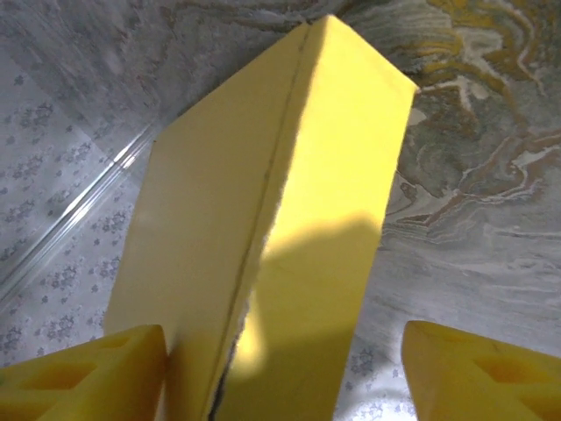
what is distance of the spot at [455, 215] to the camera 12.0 cm
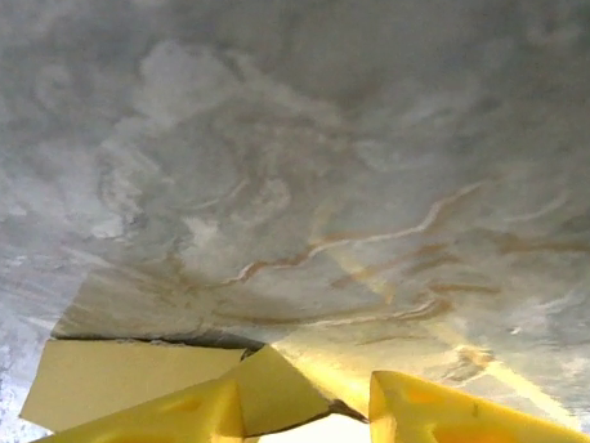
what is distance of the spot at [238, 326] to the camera 10.9 cm
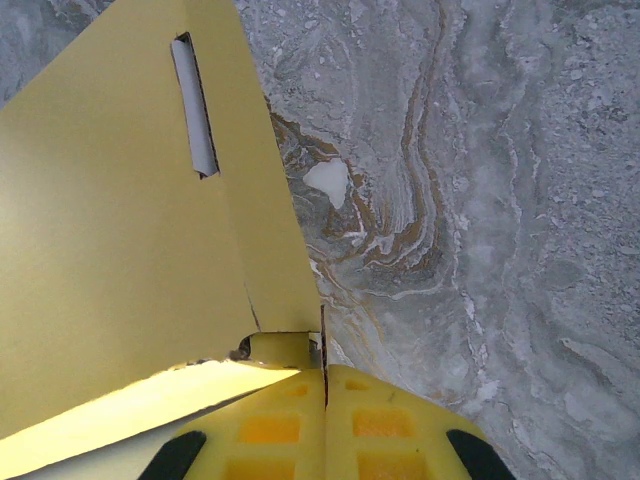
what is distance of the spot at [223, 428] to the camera 6.5 cm
